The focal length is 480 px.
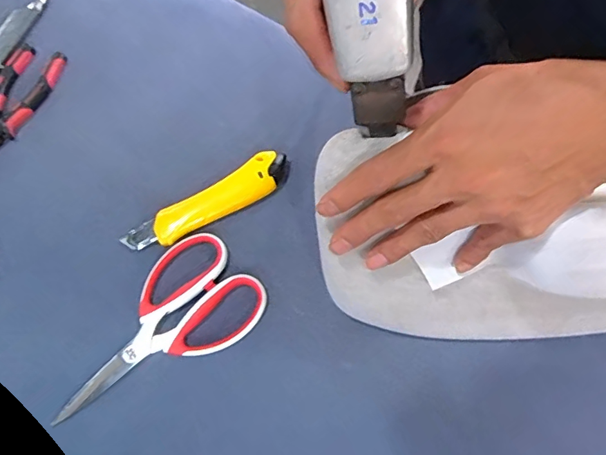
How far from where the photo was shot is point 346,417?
0.394 m

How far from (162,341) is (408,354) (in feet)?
0.676

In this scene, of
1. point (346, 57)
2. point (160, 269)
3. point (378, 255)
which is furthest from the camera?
point (160, 269)

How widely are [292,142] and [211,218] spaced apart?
0.370ft

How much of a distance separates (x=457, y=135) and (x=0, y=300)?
395 millimetres

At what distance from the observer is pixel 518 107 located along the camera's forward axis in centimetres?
23.3

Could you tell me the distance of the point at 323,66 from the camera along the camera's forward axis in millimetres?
267

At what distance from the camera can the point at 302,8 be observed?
0.254 metres

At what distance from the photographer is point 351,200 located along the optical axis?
28.2cm

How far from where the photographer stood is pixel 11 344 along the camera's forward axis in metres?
0.406

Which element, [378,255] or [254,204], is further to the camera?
[254,204]

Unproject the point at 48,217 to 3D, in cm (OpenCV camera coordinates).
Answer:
(-23.8, -0.9, 44.7)

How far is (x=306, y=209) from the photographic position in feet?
1.465

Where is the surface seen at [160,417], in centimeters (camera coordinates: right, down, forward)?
(-11.6, 15.4, 38.9)

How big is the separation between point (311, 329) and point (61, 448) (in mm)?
215

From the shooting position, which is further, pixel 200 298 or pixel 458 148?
pixel 200 298

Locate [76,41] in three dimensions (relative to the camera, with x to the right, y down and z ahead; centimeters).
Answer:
(-24.6, -20.1, 51.9)

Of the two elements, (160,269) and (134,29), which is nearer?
(160,269)

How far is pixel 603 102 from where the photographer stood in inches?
8.76

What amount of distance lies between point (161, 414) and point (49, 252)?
17.9 cm

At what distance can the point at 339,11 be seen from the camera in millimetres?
227

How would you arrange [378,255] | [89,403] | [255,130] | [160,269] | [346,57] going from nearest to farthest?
[346,57]
[378,255]
[89,403]
[160,269]
[255,130]

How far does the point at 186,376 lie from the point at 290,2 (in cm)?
29.6
